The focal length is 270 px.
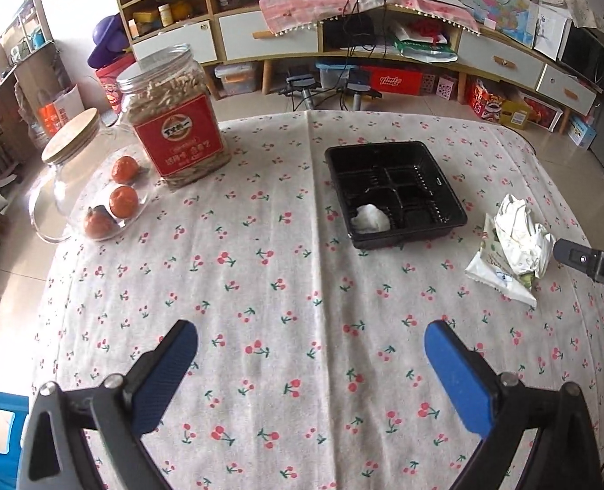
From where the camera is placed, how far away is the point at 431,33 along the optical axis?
29.54 inches

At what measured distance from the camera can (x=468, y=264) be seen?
221 mm

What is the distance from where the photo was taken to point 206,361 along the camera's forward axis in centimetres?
18.9

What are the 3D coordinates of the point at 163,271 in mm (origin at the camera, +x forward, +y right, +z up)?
(234, -132, -25)

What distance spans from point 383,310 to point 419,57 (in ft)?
3.352

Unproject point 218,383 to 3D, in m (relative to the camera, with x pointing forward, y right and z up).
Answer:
(0.179, -0.064, -0.105)

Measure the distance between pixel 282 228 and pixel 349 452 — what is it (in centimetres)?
19.8

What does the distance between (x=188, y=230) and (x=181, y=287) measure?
0.062m

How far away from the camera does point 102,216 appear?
0.822 feet

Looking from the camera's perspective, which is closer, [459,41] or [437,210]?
[437,210]

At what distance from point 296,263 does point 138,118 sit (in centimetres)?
21.0

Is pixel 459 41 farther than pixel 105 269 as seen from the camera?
Yes

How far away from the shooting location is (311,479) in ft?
0.447

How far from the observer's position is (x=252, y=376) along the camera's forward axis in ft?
0.597

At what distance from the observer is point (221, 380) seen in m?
0.181

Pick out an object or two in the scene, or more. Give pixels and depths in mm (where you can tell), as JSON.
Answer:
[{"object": "wooden lid", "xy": [71, 135]}, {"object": "white crumpled tissue", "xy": [369, 219], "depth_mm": 228}, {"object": "black plastic tray", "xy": [394, 190], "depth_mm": 241}, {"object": "red label", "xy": [176, 117], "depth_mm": 226}]

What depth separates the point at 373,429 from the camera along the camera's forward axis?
0.156 metres

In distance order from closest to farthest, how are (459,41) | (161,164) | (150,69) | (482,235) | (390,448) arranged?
(390,448) < (150,69) < (482,235) < (161,164) < (459,41)
